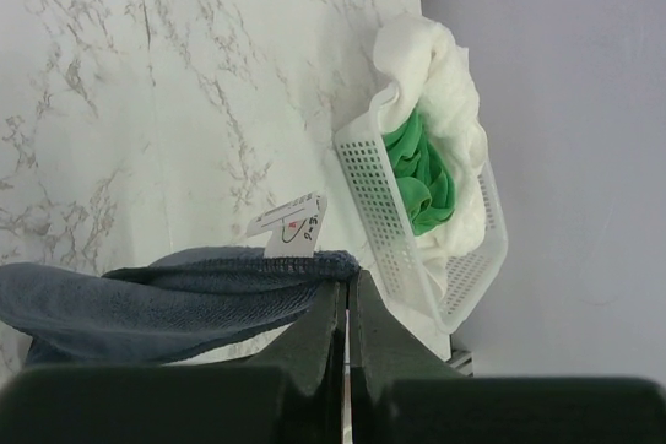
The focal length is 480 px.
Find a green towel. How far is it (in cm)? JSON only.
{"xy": [426, 187], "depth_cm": 61.3}
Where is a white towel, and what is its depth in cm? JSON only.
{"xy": [415, 49], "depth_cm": 58.9}
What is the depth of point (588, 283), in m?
0.78
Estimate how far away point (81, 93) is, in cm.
42.1
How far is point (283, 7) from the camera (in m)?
0.60
